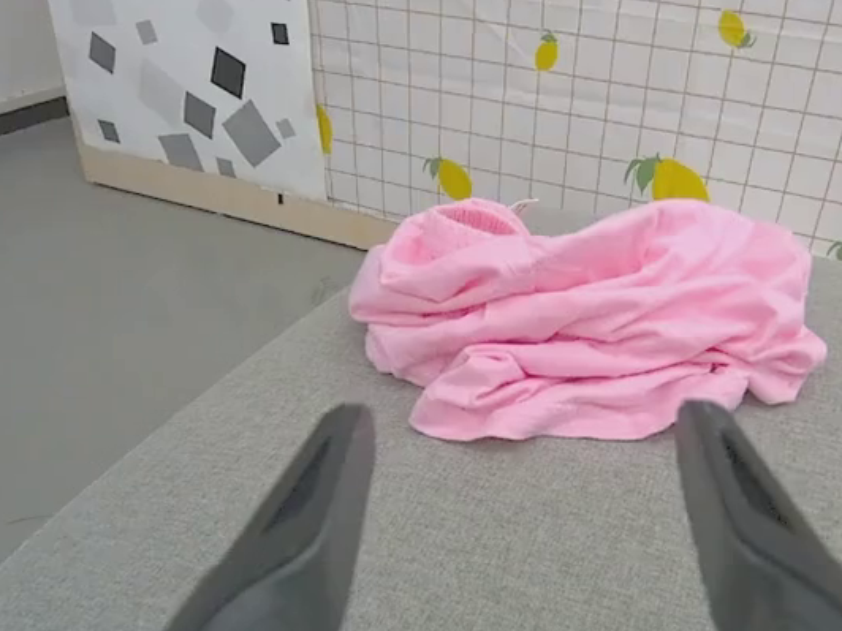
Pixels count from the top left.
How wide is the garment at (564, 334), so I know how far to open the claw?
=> 8.9 cm
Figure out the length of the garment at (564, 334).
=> 20.6 cm
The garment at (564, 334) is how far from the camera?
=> 34.1 cm
